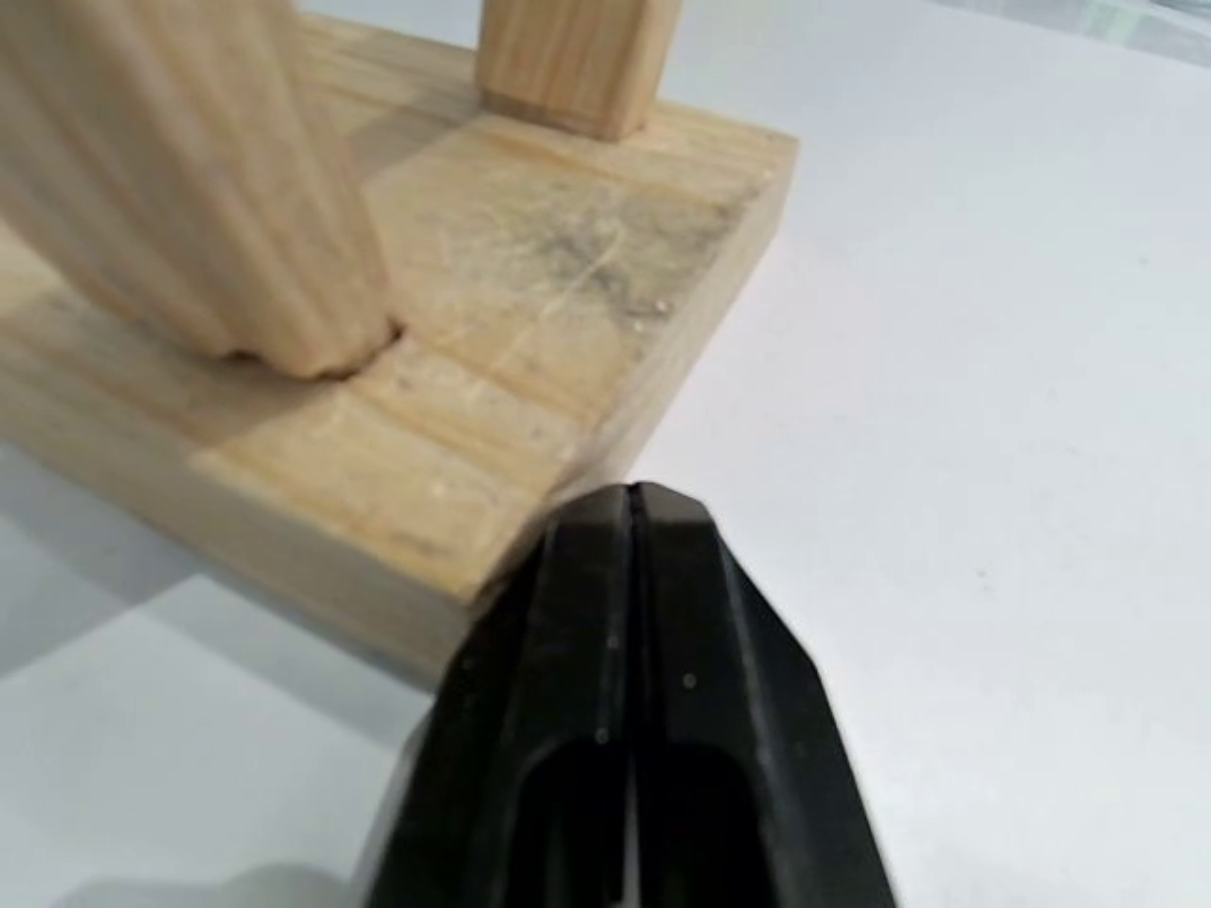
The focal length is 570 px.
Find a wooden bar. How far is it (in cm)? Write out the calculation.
Pixel: (574, 65)
Edge pixels: (477, 69), (661, 69)
Span in the image = 661 - 477 = 184 px
Real span ≈ 4.5 cm
Distance = focal length · real span / span in the image = 570 · 4.5 / 184 = 13.9 cm
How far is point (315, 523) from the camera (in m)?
0.07
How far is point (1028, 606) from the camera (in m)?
0.10
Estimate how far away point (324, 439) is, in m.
0.08
